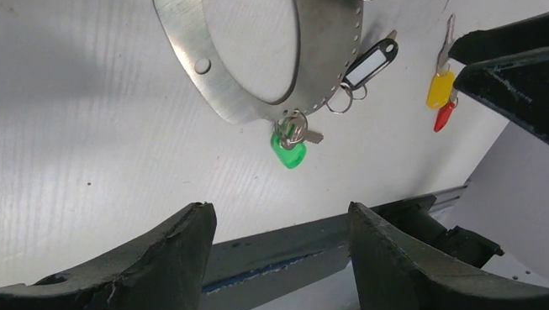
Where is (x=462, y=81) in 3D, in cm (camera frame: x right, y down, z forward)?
(9.1, -3.5, 17.4)

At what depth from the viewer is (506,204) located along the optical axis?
2.435ft

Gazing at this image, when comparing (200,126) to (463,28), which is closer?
(200,126)

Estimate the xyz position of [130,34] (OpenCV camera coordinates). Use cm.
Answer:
(-5.5, -4.6, 14.0)

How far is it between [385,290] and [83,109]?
128mm

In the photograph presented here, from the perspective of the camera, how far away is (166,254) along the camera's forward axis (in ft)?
0.308

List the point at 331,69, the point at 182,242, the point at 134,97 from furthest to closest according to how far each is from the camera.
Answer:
the point at 331,69
the point at 134,97
the point at 182,242

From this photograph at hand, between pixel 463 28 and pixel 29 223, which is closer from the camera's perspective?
pixel 29 223

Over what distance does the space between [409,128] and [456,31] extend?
0.100 m

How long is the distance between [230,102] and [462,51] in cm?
14.7

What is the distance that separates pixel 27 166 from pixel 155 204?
0.228 feet

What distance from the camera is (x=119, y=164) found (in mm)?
171

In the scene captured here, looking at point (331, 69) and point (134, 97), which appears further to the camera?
point (331, 69)

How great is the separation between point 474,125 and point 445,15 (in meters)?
0.288

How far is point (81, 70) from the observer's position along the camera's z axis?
13.6 centimetres

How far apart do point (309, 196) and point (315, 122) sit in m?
0.083

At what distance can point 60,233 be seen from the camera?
0.171 meters

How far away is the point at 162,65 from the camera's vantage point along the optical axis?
15.6 cm

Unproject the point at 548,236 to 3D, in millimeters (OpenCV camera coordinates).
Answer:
(538, 160, 694)

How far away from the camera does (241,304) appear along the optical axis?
356 millimetres

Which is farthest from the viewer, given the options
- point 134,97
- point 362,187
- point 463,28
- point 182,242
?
point 362,187

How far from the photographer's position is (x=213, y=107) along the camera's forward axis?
0.187 metres

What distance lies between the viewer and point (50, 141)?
144 millimetres
